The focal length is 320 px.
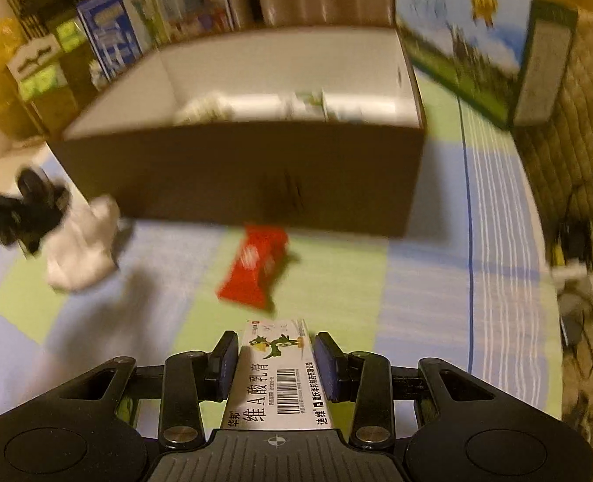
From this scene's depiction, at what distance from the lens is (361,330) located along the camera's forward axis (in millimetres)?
231

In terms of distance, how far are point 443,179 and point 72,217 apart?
37.8 cm

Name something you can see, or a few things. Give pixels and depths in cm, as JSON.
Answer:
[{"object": "long white ointment carton", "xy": [277, 374], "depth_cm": 10.8}, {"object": "red snack packet", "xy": [255, 272], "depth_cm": 24.3}, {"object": "white sock", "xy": [80, 248], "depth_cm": 27.2}, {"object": "brown box", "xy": [242, 173], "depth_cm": 24.5}]

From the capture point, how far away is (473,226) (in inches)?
10.88

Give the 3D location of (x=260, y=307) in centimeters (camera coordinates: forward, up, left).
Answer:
(24.2, -5.0, 2.7)

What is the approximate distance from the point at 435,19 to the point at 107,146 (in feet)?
1.520

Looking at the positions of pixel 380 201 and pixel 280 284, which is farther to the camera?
pixel 280 284

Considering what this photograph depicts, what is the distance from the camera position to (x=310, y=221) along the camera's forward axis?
0.910 feet

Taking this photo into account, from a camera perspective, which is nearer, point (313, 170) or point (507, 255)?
point (313, 170)

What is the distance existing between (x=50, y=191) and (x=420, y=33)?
532mm

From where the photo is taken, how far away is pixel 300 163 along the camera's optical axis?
226 millimetres

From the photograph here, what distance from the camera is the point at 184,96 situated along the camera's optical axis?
0.461m

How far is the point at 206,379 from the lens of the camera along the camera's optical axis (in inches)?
3.59

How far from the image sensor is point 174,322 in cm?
24.8

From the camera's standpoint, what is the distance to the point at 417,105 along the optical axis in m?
0.206

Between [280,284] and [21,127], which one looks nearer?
[280,284]

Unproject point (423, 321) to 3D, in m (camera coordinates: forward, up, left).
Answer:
(0.229, -0.059, -0.097)

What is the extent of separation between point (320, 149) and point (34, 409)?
0.206m
